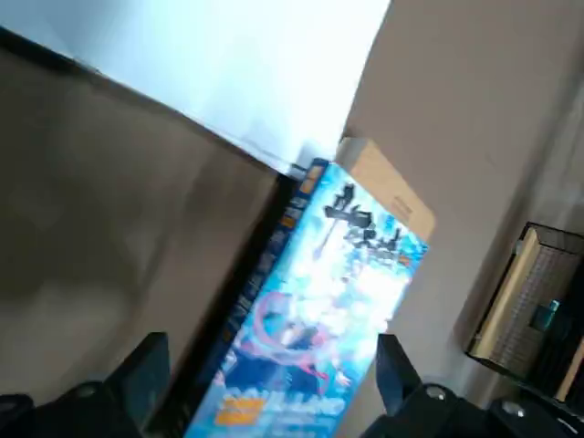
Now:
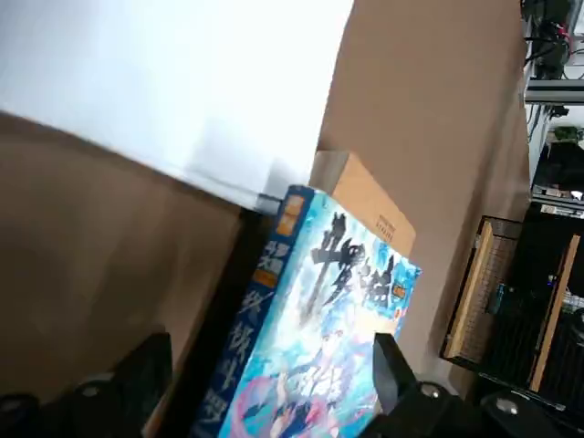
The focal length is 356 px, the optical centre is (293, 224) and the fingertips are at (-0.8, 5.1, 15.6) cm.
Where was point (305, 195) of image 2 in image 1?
[323, 165]
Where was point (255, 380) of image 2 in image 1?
[274, 292]
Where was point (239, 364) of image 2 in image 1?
[263, 279]
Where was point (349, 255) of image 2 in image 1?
[357, 218]
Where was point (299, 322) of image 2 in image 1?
[311, 260]
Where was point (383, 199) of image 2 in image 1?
[400, 183]
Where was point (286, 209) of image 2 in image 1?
[309, 175]
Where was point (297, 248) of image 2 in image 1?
[313, 202]
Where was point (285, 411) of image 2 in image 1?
[295, 326]
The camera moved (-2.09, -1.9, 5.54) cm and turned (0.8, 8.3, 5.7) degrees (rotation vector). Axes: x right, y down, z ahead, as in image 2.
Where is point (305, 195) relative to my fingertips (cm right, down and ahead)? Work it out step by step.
In image 1: (323, 165)
Lens distortion: small
Corrected for the turn = (323, 165) rotated by (-0.8, -8.3, -5.7) degrees = (266, 170)
Shift in x = 266 − 305 = -39 px
Pixels from centre = 266 − 293 = -27 px
Depth = (focal length × move right − pixels from centre × move ahead) / shift = (356 × (-2.09) − (-27) × 5.54) / (-39) = (-744.04 − (-149.58)) / (-39) = -594.46 / (-39) = 15.2 cm
Right of the camera = (x − centre x) × depth / focal length = (305 − 293) × 15.2 / 356 = 0.5 cm
Down from the camera = (y − centre y) × depth / focal length = (195 − 224) × 15.2 / 356 = -1.2 cm
From the fingertips = (right, down, depth) − fingertips = (0.5, -1.2, 15.2) − (-0.8, 5.1, 15.6) = (1.3, -6.3, -0.4) cm
Between the fingers? no
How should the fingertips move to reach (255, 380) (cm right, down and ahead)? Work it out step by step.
In image 1: (274, 292)
Lens distortion: small
Corrected for the turn = (274, 292) rotated by (-0.8, -8.3, -5.7) degrees = (229, 303)
Shift in y = 303 − 380 = -77 px
Pixels from centre = 303 − 224 = 79 px
Depth = (focal length × move down − pixels from centre × move ahead) / shift = (356 × (-1.9) − 79 × 5.54) / (-77) = (-676.4 − 437.66) / (-77) = -1114.06 / (-77) = 14.5 cm
Right of the camera = (x − centre x) × depth / focal length = (255 − 293) × 14.5 / 356 = -1.5 cm
Down from the camera = (y − centre y) × depth / focal length = (380 − 224) × 14.5 / 356 = 6.4 cm
From the fingertips = (right, down, depth) − fingertips = (-1.5, 6.4, 14.5) − (-0.8, 5.1, 15.6) = (-0.7, 1.3, -1.1) cm
Between the fingers? maybe
